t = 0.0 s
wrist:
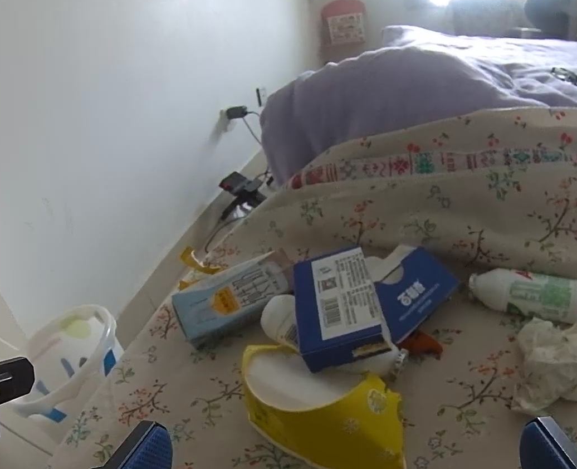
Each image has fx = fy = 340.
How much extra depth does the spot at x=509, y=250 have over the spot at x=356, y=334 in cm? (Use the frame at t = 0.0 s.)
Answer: 6.0 centimetres.
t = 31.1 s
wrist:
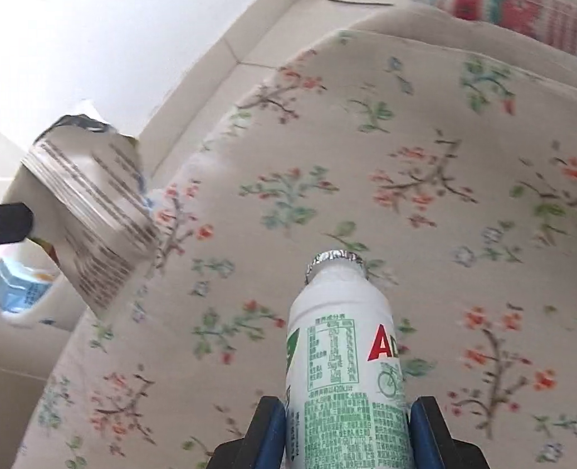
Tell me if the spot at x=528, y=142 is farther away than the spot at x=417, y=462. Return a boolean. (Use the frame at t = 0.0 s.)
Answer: True
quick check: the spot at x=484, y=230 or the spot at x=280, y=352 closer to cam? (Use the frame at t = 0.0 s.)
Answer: The spot at x=280, y=352.
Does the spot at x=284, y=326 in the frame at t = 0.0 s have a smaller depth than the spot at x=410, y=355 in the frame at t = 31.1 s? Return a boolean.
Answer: False
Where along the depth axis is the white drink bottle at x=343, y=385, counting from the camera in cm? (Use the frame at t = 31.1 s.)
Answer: 9.7 centimetres.
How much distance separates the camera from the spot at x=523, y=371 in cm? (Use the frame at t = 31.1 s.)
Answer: 14.7 centimetres.
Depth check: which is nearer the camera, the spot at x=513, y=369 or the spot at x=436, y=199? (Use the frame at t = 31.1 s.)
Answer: The spot at x=513, y=369.
